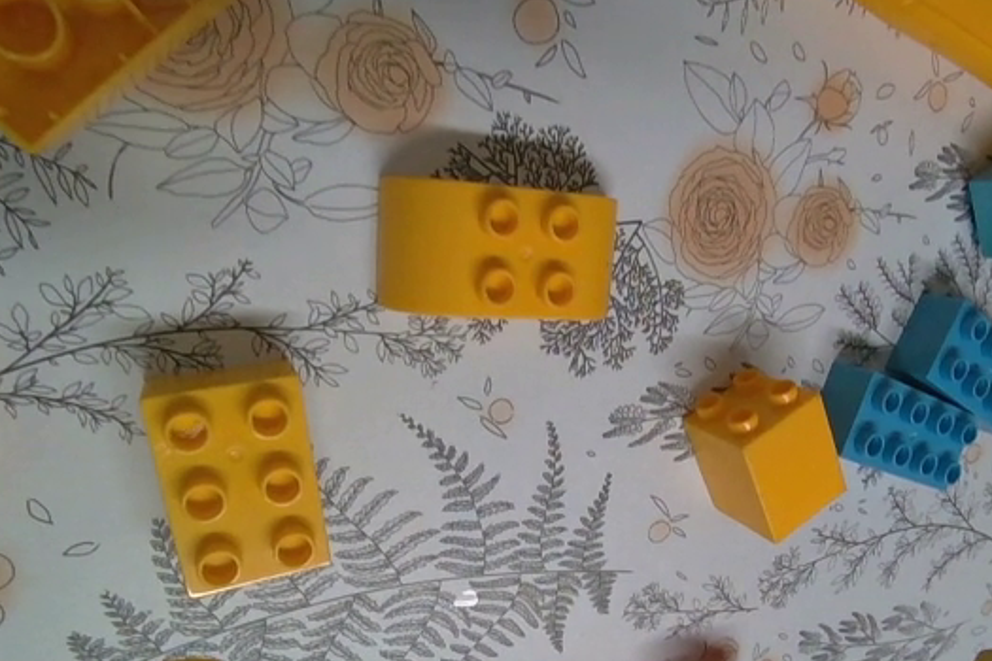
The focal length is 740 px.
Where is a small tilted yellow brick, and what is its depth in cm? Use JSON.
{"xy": [768, 452], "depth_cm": 21.8}
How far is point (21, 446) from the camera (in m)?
0.159
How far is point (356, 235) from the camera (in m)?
0.179
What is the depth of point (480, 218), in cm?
17.1
